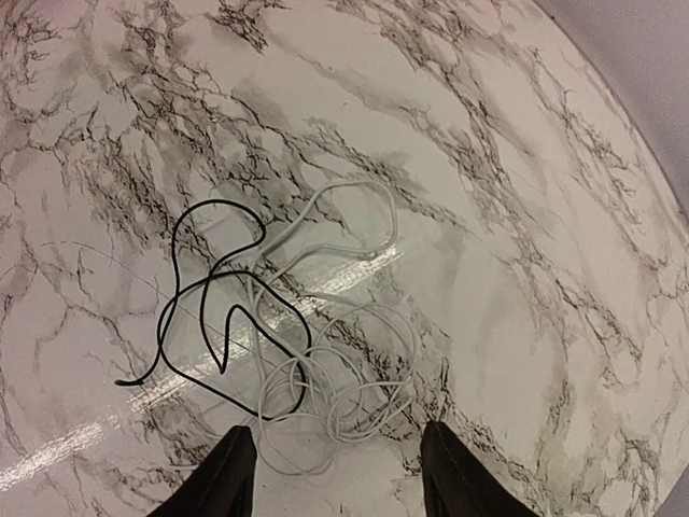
For this image, determine the depth of the spot at (x=94, y=302). I need it in cm.

about 19.9 cm

Estimate the true distance between the spot at (x=94, y=302) and the spot at (x=242, y=348). I need it in cm.

about 10.2 cm

Depth to the spot at (x=88, y=441), please. I need it in cm.

about 18.0 cm

please estimate depth for the spot at (x=264, y=241)
I need it in cm.

about 22.0 cm

Between the spot at (x=242, y=348) and the spot at (x=100, y=35), which is nearer the lens?

the spot at (x=242, y=348)

Estimate the camera's range to the spot at (x=613, y=346). I need it in cm.

about 23.6 cm

